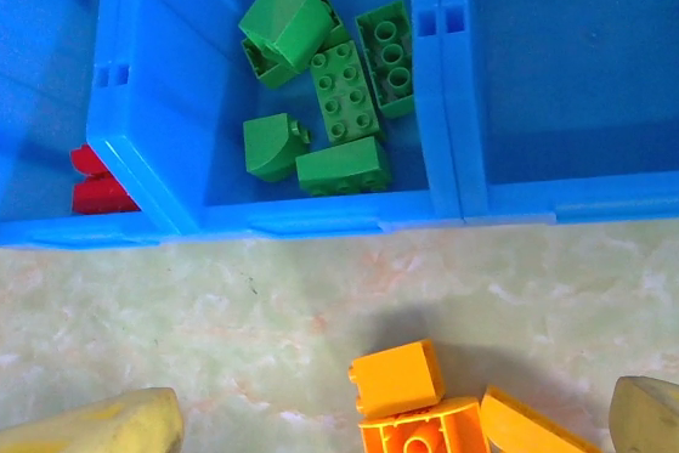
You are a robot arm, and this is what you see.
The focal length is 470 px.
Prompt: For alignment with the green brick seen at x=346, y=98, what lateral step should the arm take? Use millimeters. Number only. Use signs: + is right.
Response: -26

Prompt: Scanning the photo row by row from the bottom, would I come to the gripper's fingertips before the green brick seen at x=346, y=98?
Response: yes

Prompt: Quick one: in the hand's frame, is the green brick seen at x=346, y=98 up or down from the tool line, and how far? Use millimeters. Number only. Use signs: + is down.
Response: -19

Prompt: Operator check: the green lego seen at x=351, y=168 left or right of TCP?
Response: left

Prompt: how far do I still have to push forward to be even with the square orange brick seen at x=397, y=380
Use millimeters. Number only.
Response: 115

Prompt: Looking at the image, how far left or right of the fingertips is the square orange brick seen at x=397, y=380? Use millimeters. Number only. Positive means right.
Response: 4

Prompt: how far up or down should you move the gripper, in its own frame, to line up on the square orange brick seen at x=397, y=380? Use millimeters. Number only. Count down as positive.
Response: 102

